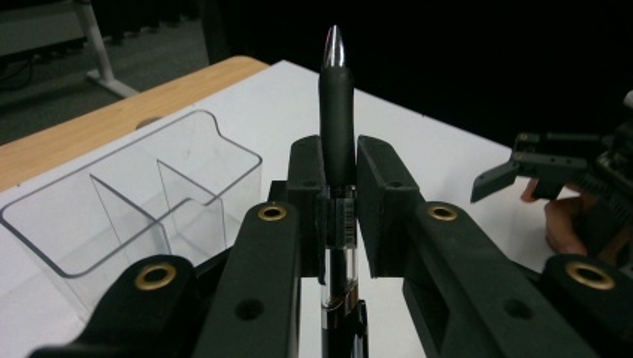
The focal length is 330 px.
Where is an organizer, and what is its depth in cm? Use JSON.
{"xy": [158, 199], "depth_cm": 23.5}
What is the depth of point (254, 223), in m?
0.07
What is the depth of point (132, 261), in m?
0.15
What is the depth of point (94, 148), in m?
0.37
